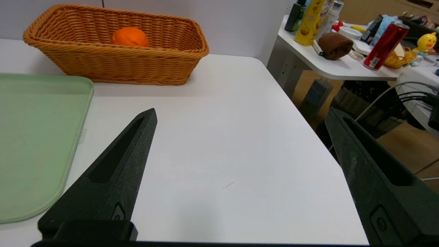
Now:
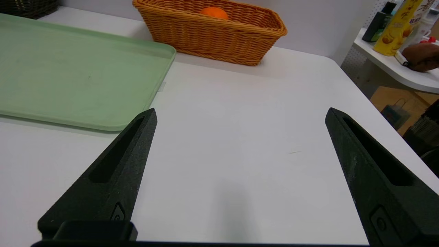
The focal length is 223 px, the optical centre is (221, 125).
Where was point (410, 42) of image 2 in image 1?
[323, 31]
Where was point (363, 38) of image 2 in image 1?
[285, 28]
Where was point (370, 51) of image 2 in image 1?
[292, 42]
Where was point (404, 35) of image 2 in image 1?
[317, 27]
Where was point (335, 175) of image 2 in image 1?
[267, 200]
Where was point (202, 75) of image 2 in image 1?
[128, 109]
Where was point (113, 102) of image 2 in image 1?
[22, 174]
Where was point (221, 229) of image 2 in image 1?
out of view
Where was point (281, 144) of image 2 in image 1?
[217, 178]
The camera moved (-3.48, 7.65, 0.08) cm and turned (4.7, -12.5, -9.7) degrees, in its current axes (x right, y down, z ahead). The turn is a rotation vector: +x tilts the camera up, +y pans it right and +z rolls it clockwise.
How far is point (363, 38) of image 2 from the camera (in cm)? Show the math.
In image 1: (285, 28)
Lens distortion: small
Without the rotation = (285, 28) rotated by (-4.7, 12.5, 9.7) degrees = (355, 58)
Disparity in y = 58 - 38 = 20 px
Pixels from centre = 58 - 125 = -67 px
Depth = (focal length * move down - pixels from centre * move ahead) / disparity = (223 * 7.65 - (-67) * 0.08) / 20 = (1705.95 - (-5.36)) / 20 = 1711.31 / 20 = 85.6 cm
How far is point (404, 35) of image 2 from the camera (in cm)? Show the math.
In image 1: (317, 27)
Lens distortion: small
Without the rotation = (317, 27) rotated by (-4.7, 12.5, 9.7) degrees = (393, 60)
Disparity in y = 60 - 35 = 25 px
Pixels from centre = 60 - 125 = -65 px
Depth = (focal length * move down - pixels from centre * move ahead) / disparity = (223 * 7.65 - (-65) * 0.08) / 25 = (1705.95 - (-5.2)) / 25 = 1711.15 / 25 = 68.4 cm
